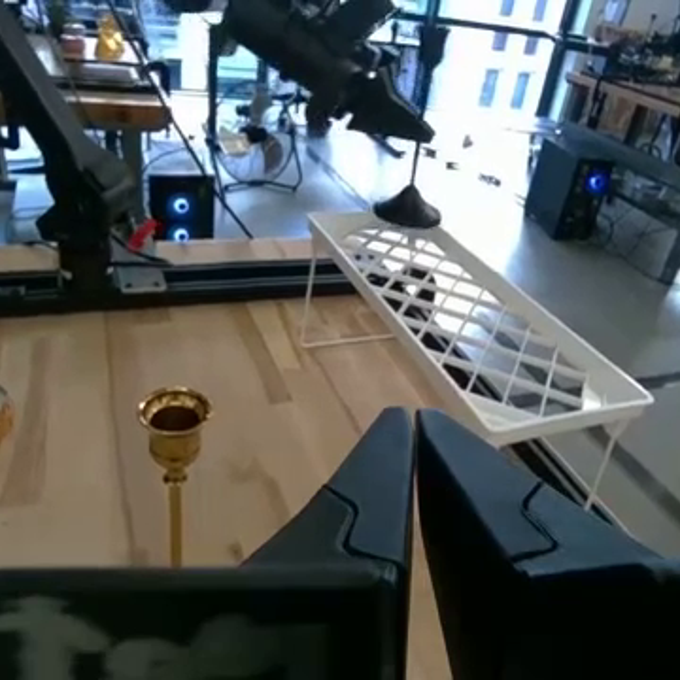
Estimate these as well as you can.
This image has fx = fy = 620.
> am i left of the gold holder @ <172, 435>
No
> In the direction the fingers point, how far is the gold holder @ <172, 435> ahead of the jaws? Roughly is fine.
14cm
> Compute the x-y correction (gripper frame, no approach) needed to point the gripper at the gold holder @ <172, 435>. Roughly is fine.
Left: 9cm; down: 8cm
